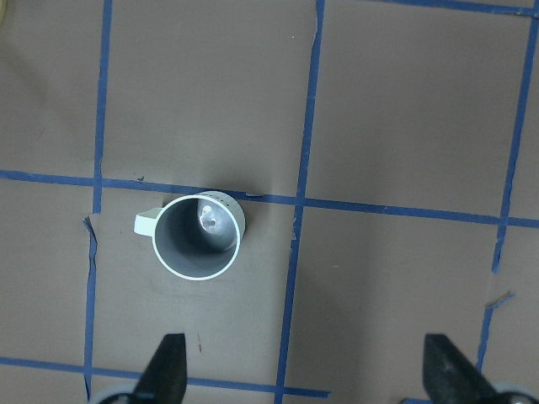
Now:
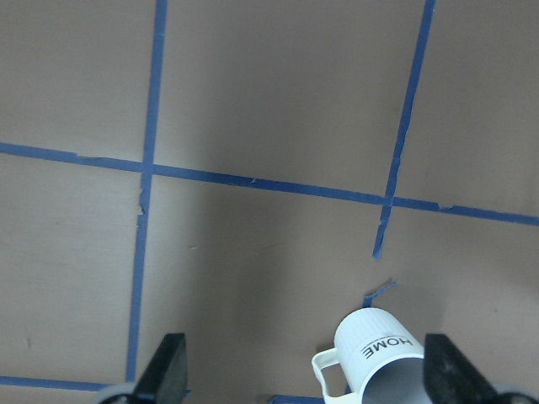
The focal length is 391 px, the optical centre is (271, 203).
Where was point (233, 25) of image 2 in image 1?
[368, 85]
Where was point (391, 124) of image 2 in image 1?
[502, 155]
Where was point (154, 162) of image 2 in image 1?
[305, 196]
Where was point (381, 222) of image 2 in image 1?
[497, 240]
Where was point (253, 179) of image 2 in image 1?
[385, 207]
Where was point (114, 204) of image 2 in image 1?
[273, 231]
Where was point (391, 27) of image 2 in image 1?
[498, 76]
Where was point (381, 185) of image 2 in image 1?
[496, 207]
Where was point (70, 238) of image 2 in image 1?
[238, 260]
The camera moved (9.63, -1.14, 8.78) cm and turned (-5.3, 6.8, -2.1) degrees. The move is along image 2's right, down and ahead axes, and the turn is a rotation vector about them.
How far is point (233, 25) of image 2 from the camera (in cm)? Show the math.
Same point in image 1: (368, 85)
Lens distortion: small
With the camera's turn undone = (368, 85) rotated by (5.3, -6.8, 2.1) degrees = (327, 50)
Parallax in x = 327 - 233 = 94 px
Pixels from centre = 327 - 271 = 56 px
Depth = (focal length × move right - pixels from centre × move ahead) / parallax = (391 × 9.63 - 56 × 8.78) / 94 = (3765.33 - 491.68) / 94 = 3273.65 / 94 = 34.8 cm
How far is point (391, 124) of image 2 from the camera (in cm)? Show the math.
Same point in image 1: (502, 155)
Lens distortion: small
With the camera's turn undone = (502, 155) rotated by (5.3, -6.8, 2.1) degrees = (448, 129)
Parallax in x = 448 - 391 = 57 px
Pixels from centre = 448 - 271 = 177 px
Depth = (focal length × move right - pixels from centre × move ahead) / parallax = (391 × 9.63 - 177 × 8.78) / 57 = (3765.33 - 1554.06) / 57 = 2211.27 / 57 = 38.8 cm
